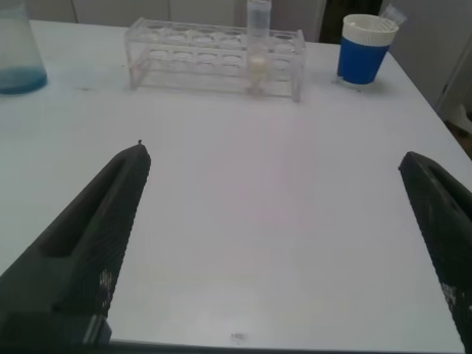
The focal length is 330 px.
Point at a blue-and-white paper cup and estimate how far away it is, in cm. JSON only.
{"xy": [368, 29], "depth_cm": 49.1}
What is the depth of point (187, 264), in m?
0.260
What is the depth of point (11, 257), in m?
0.253
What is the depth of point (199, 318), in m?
0.228
